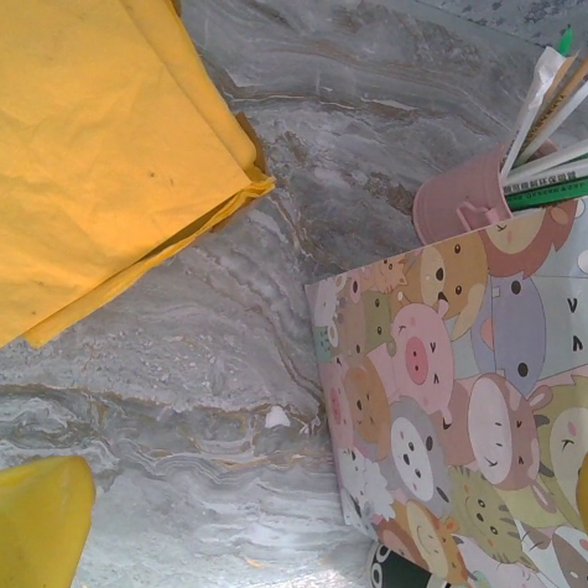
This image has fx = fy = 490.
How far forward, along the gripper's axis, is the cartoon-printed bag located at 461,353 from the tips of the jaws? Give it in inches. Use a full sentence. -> Ignoring sideways offset, the cartoon-printed bag located at 461,353 is ahead of the fingertips along the gripper's axis by 5.6in.
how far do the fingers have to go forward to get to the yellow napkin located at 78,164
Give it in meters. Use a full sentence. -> The yellow napkin located at 78,164 lies ahead of the gripper tips, along the gripper axis, by 0.239m.
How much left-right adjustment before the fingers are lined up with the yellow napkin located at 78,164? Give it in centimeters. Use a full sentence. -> The arm's lateral step to align the jaws with the yellow napkin located at 78,164 is 15.9cm left.
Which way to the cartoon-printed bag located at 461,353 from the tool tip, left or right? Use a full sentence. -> For alignment with the cartoon-printed bag located at 461,353, the direction of travel is right.
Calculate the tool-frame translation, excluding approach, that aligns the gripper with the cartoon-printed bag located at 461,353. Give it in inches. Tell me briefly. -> Move 2.6in right and 2.3in down.
